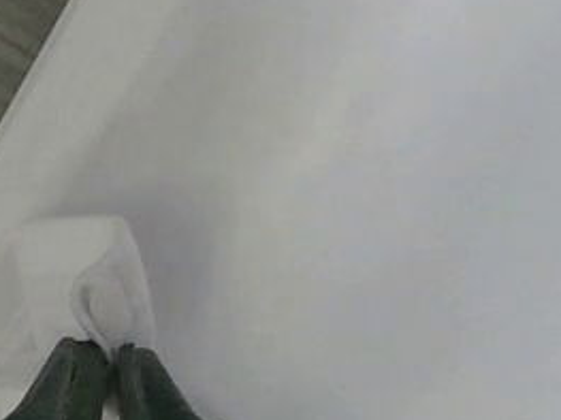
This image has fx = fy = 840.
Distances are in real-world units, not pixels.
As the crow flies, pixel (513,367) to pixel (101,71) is 11cm.
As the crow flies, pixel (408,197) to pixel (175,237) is 5cm.
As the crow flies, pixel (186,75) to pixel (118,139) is 2cm.
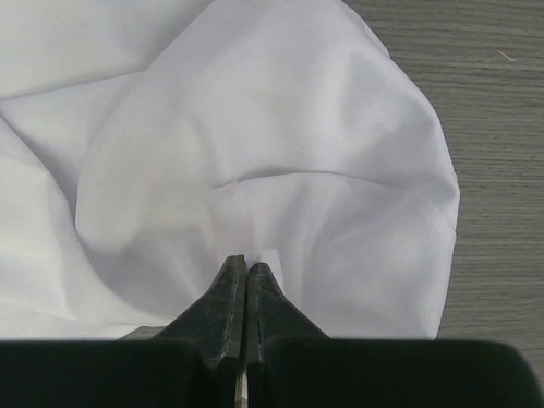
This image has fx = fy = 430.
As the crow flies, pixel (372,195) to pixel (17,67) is 17cm.
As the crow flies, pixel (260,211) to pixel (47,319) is 13cm.
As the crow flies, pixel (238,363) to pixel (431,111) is 16cm.
